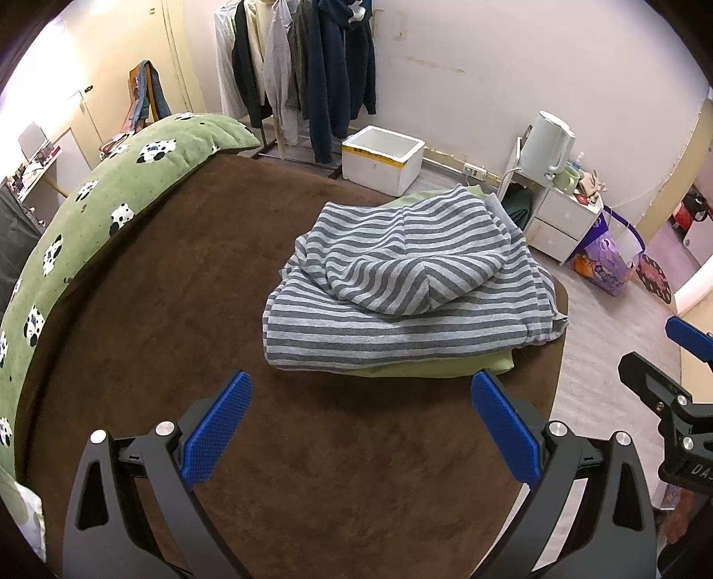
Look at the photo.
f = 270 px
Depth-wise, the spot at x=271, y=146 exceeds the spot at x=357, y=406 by 112.2 cm.
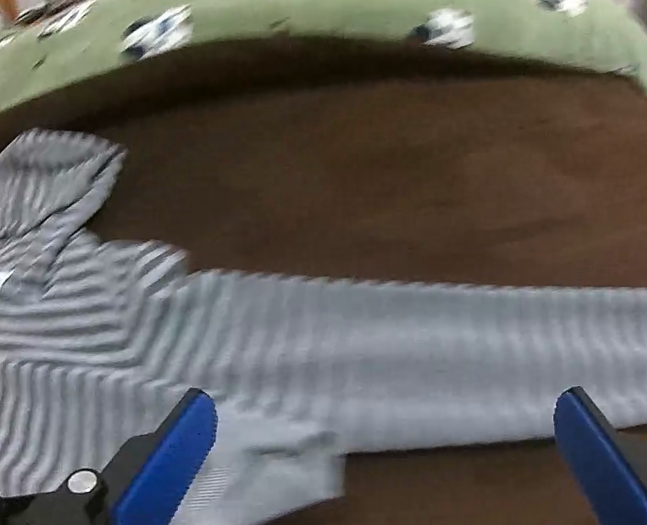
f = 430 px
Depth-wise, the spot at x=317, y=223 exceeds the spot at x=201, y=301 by 5.6 cm.
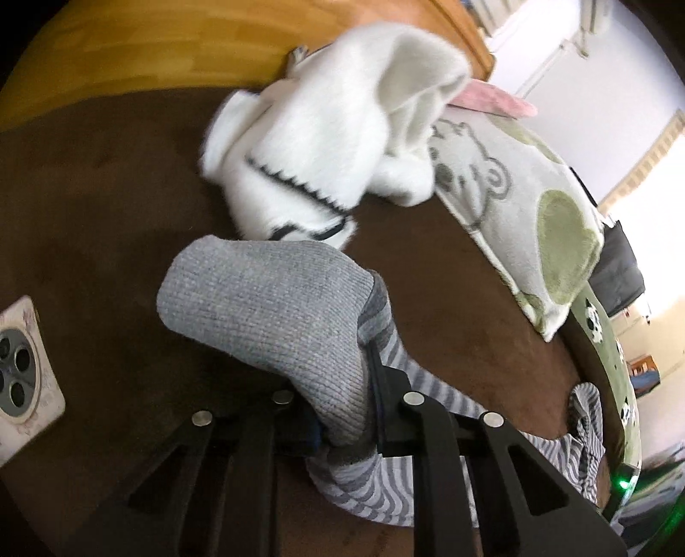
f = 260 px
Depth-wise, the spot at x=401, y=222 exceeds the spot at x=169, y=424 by 23.1 cm.
